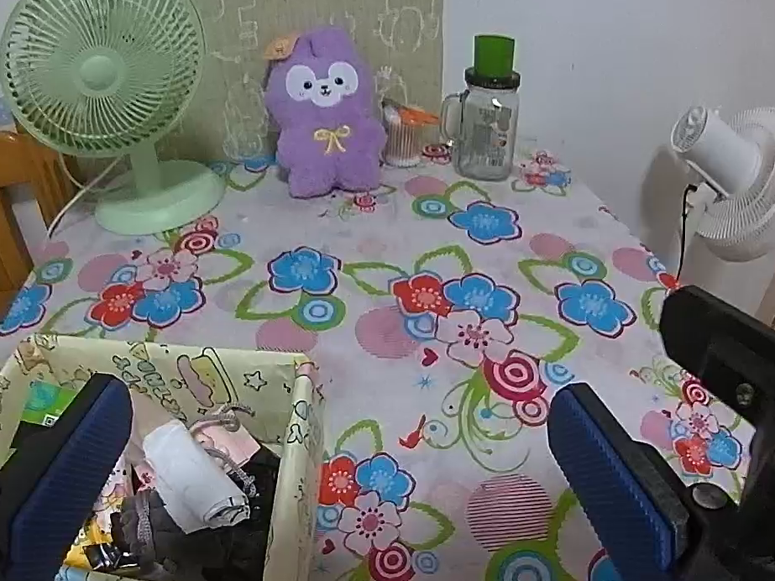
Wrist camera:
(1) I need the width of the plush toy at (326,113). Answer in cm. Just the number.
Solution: 13.9
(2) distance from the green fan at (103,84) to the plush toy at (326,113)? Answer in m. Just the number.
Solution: 0.277
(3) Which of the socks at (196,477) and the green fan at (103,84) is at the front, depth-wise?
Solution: socks
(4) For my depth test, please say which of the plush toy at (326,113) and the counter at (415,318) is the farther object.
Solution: plush toy
